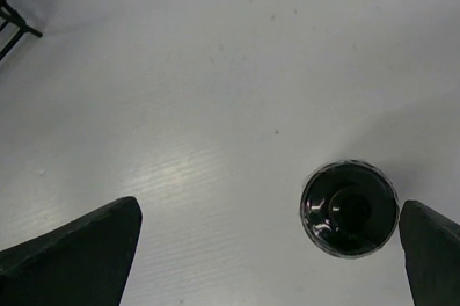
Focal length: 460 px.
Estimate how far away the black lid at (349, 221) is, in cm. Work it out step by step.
Physical size ≈ 5.6 cm
Endpoints: (349, 161), (349, 257)
Size in pixels = 257 - 161 = 96 px
Depth = focal length * physical size / size in pixels = 460 * 5.6 / 96 = 26.8 cm
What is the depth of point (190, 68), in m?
0.391
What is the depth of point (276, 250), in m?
0.373
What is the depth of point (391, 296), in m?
0.363
